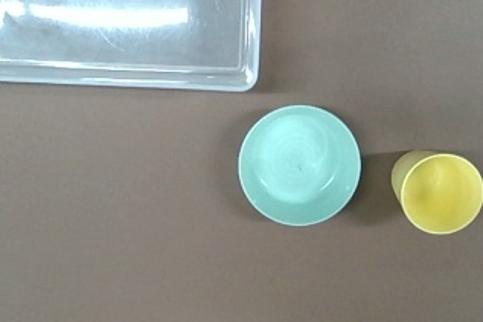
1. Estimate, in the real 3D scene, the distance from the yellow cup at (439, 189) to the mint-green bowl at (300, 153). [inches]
5.6
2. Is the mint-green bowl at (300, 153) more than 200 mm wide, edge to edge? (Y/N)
N.
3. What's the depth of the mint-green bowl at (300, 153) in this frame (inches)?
24.2
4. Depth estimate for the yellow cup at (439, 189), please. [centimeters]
56.5
